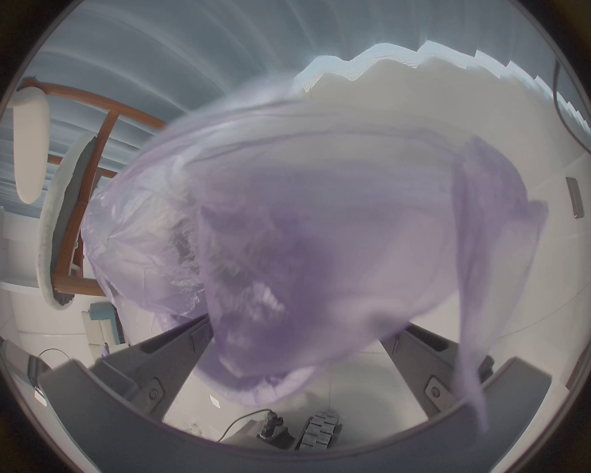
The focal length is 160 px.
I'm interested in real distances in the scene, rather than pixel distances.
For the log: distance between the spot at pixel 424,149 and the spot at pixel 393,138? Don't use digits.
Seventy millimetres.
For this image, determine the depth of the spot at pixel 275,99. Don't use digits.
Four hundred thirty-two millimetres.
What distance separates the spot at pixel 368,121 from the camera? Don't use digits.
Three hundred three millimetres.
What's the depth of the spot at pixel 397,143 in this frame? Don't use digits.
Two hundred seventy-four millimetres.
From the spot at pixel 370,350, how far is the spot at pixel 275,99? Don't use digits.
Seven hundred twenty-nine millimetres.
